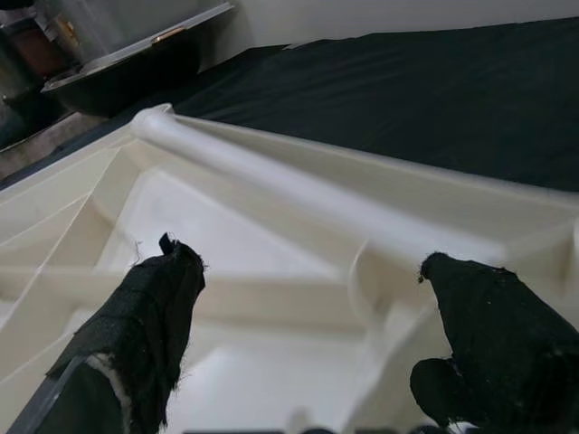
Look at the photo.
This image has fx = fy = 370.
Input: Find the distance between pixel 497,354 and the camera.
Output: Roughly 72 mm
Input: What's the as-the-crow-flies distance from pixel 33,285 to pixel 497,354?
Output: Roughly 219 mm
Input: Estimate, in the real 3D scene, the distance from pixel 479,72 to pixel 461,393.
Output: Roughly 318 mm
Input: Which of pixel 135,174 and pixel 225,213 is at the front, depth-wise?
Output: Pixel 225,213
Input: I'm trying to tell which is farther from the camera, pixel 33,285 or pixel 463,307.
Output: Pixel 33,285
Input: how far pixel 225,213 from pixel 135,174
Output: Roughly 127 mm
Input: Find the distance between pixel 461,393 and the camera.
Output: Roughly 82 mm
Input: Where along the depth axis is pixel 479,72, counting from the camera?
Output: Roughly 322 mm
